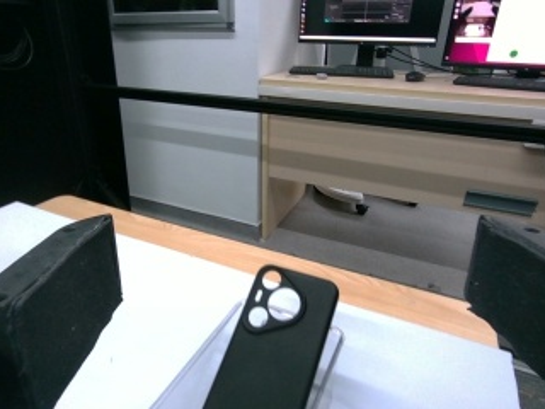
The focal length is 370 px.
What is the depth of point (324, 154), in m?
1.509
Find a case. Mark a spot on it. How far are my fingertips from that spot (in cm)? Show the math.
Where the fingertips would meet: at (286, 232), depth ≈ 11.2 cm
Case: at (278, 350), depth ≈ 30.2 cm
Ahead = object depth - fingertip depth = 30.2 - 11.2 = 19.0 cm
Right of the fingertips ≈ 0.9 cm
Down from the fingertips ≈ 11.0 cm
Straight-line distance = sqrt(ahead^2 + right^2 + down^2) = sqrt(19.0^2 + 0.9^2 + 11.0^2) = 22.0 cm
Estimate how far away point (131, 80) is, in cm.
173.6
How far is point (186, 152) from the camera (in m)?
1.777
